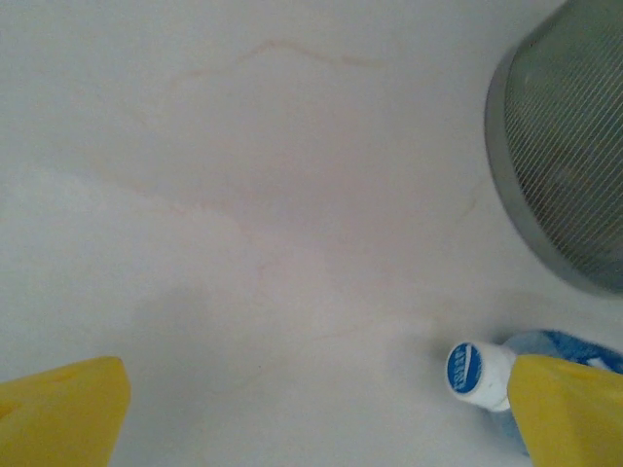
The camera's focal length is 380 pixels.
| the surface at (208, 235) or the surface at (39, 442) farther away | surface at (208, 235) |
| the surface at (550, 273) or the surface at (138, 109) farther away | surface at (550, 273) |
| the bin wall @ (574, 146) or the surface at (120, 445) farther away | bin wall @ (574, 146) |
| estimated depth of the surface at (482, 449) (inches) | 8.4 |
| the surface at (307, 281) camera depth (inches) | 7.8 |
